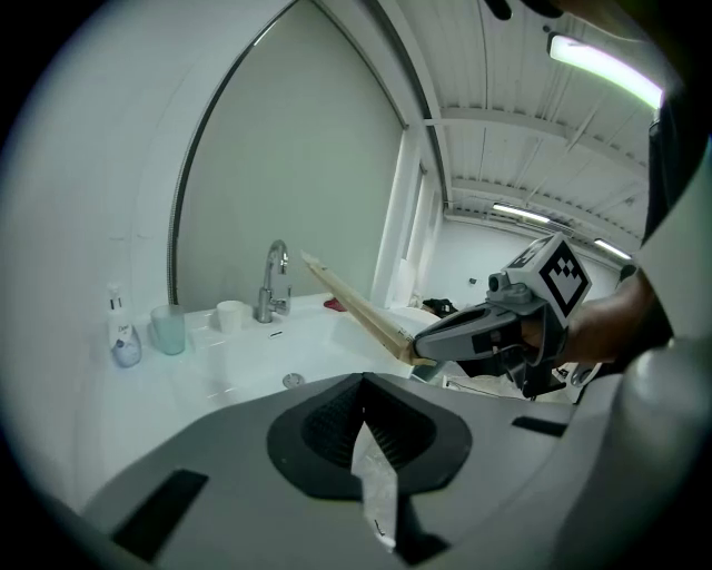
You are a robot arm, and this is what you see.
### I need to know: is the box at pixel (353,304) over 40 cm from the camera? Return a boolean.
False

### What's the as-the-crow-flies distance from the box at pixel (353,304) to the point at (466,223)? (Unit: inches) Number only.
186.1

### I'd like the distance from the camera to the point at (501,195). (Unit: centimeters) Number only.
233.4

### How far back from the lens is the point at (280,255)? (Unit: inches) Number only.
14.5

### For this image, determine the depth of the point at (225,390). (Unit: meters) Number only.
0.311

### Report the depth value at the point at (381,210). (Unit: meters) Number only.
1.477

